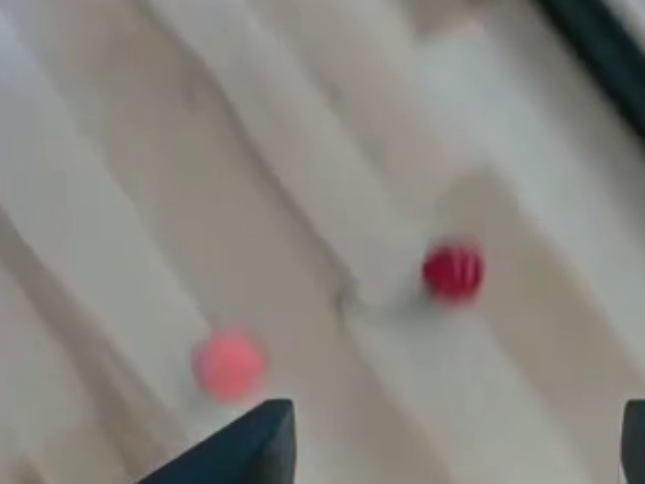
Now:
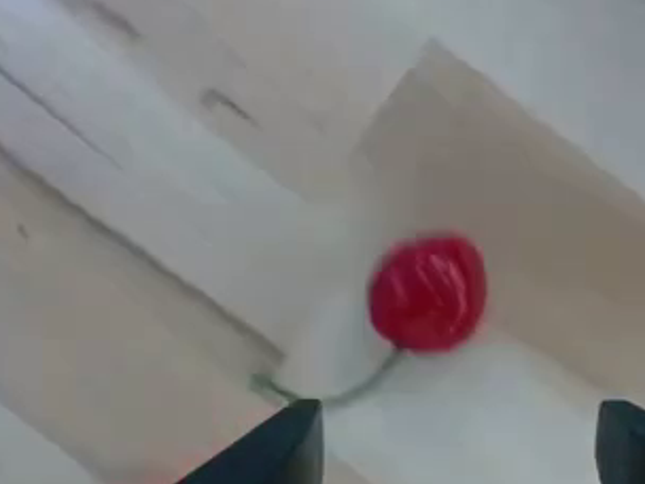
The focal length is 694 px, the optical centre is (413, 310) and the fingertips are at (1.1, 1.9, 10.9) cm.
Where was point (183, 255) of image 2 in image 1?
[321, 213]
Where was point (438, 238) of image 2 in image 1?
[469, 249]
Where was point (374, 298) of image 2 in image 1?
[431, 259]
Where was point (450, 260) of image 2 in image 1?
[475, 254]
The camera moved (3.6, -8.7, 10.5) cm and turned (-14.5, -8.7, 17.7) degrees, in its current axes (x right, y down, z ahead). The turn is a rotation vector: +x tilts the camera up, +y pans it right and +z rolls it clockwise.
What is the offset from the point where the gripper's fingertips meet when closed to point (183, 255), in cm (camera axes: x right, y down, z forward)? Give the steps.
Same point in image 1: (321, 213)
Lens distortion: small
With the camera's turn undone = (321, 213) rotated by (14.5, 8.7, -17.7) degrees = (369, 47)
Shift in y = 47 - 255 = -208 px
Pixels from centre = 47 - 310 = -263 px
Depth = (focal length * move down - pixels from centre * move ahead) / shift = (694 * (-8.7) - (-263) * 10.5) / (-208) = (-6037.8 - (-2761.5)) / (-208) = -3276.3 / (-208) = 15.8 cm
Right of the camera = (x - centre x) * depth / focal length = (183 - 413) * 15.8 / 694 = -5.2 cm
Down from the camera = (y - centre y) * depth / focal length = (255 - 310) * 15.8 / 694 = -1.3 cm
From the fingertips = (right, down, depth) - fingertips = (-5.2, -1.3, 15.8) - (1.1, 1.9, 10.9) = (-6.3, -3.2, 4.9) cm
Would the fingertips close on that exact spot? no
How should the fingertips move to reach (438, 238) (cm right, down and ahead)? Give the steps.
Same point in image 1: (469, 249)
Lens distortion: small
With the camera's turn undone = (469, 249) rotated by (14.5, 8.7, -17.7) degrees = (531, 30)
Shift in y = 30 - 238 = -208 px
Pixels from centre = 30 - 310 = -280 px
Depth = (focal length * move down - pixels from centre * move ahead) / shift = (694 * (-8.7) - (-280) * 10.5) / (-208) = (-6037.8 - (-2940)) / (-208) = -3097.8 / (-208) = 14.9 cm
Right of the camera = (x - centre x) * depth / focal length = (438 - 413) * 14.9 / 694 = 0.5 cm
Down from the camera = (y - centre y) * depth / focal length = (238 - 310) * 14.9 / 694 = -1.5 cm
From the fingertips = (right, down, depth) - fingertips = (0.5, -1.5, 14.9) - (1.1, 1.9, 10.9) = (-0.6, -3.4, 4.0) cm
Would the fingertips close on that exact spot? no
